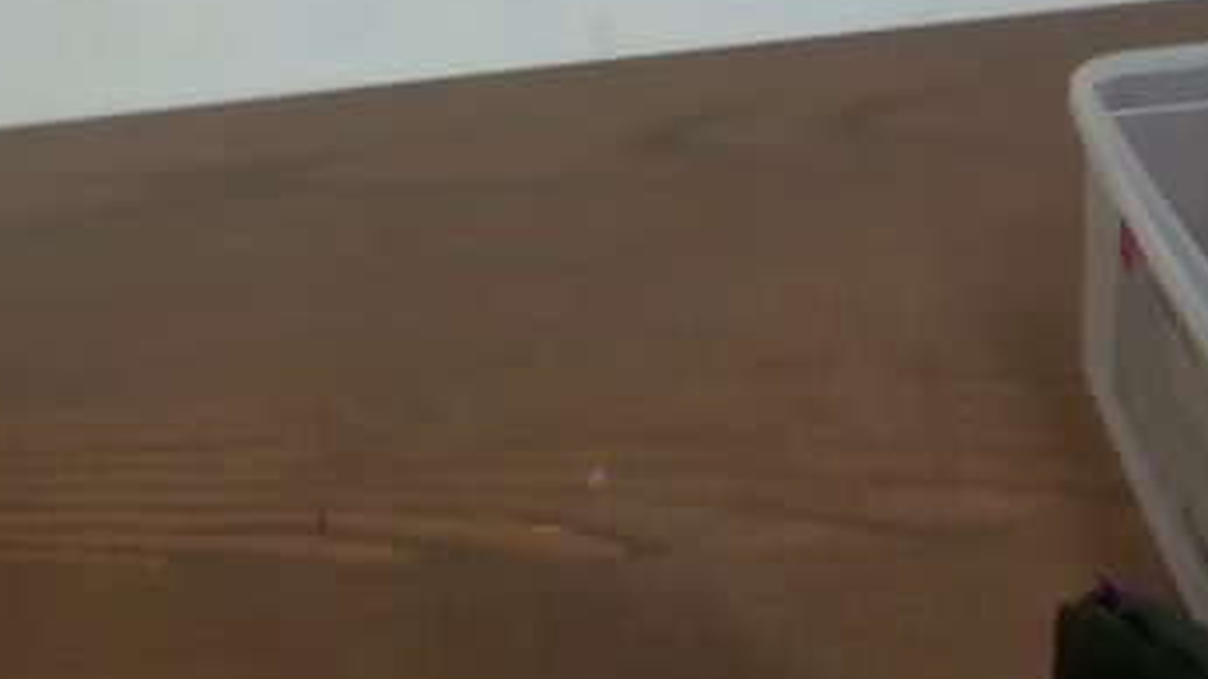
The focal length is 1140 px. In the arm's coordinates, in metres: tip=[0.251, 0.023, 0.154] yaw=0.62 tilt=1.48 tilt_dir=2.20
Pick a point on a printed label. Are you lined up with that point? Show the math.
Printed label: pixel (1185, 418)
Going straight down, the gripper lands: below the image
Offset right in the image ~ 0.131 m
Offset up in the image ~ 0.122 m
Image right, in the arm's axes = (cos(yaw), sin(yaw)) = (cos(0.62), sin(0.62)) = (0.814, 0.581)
Image up, in the arm's axes = (-sin(yaw), cos(yaw)) = (-0.581, 0.814)
Move = offset right * image right + offset up * image up = 0.131 * (0.814, 0.581) + 0.122 * (-0.581, 0.814) = (0.036, 0.175) m
Goal = tip + move = (0.251, 0.023) + (0.036, 0.175) = (0.287, 0.198) m
Distance to move = sqrt(0.036**2 + 0.175**2) = 0.179 m
Lined up (within 0.02 m)? 0.179 >= 0.02, so no
